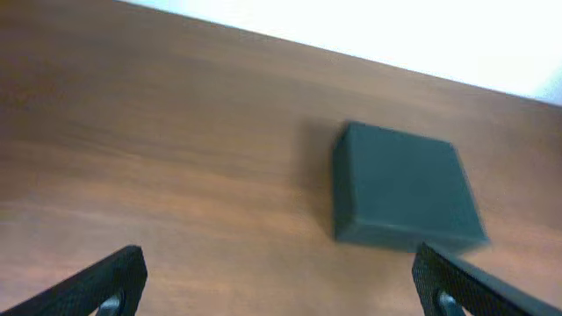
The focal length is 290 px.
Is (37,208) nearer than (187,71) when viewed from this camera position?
Yes

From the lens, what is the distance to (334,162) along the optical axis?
511mm

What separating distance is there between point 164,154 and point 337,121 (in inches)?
13.29

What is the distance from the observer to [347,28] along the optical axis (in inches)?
27.39

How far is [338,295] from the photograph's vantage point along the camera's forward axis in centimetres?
39.4

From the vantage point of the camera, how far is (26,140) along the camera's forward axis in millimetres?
421

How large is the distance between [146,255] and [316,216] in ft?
0.822

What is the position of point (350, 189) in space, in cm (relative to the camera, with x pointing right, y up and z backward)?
(9.9, -4.4, -41.1)

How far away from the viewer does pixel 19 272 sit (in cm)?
33.0

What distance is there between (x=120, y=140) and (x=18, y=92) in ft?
0.631

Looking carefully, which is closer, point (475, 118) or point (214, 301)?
point (214, 301)

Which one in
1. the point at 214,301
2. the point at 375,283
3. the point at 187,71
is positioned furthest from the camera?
the point at 187,71

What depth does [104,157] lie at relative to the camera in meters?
0.434

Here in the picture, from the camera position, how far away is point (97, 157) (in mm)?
431

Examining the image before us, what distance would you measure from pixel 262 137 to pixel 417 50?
0.496 m

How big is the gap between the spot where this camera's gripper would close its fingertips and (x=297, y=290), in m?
0.327

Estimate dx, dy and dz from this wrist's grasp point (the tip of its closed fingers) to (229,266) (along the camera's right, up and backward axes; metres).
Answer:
(-0.070, -0.112, -0.290)

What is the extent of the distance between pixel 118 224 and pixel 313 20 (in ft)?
1.963

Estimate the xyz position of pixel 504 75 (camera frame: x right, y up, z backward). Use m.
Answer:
(0.604, 0.227, -0.765)

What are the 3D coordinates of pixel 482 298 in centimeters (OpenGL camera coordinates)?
(4.6, -3.2, -6.4)

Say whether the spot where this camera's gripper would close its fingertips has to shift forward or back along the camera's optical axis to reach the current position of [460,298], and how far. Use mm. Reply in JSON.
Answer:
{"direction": "back", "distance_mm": 23}

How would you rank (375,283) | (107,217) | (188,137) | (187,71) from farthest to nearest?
1. (187,71)
2. (188,137)
3. (375,283)
4. (107,217)

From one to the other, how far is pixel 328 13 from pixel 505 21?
412 mm

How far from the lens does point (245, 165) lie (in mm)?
481

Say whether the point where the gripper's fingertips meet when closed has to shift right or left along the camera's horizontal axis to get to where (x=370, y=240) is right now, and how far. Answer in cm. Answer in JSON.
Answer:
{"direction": "right", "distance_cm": 13.0}

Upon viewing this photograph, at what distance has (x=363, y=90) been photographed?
665mm

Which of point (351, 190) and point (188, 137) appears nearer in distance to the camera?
point (351, 190)
